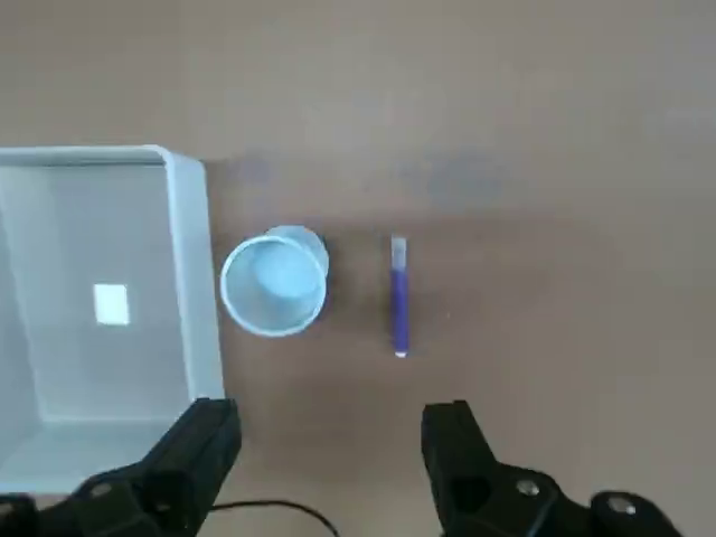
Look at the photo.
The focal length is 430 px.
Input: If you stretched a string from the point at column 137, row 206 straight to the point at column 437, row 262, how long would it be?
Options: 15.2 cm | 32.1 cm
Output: 32.1 cm
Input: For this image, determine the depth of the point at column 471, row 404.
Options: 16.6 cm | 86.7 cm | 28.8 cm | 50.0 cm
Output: 50.0 cm
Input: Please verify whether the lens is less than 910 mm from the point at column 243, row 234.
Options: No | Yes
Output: Yes
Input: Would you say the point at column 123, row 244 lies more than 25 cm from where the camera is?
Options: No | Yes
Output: Yes
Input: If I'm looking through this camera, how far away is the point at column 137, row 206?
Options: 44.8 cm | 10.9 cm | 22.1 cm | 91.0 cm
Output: 44.8 cm
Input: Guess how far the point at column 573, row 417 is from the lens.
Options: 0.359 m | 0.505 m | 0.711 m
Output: 0.505 m
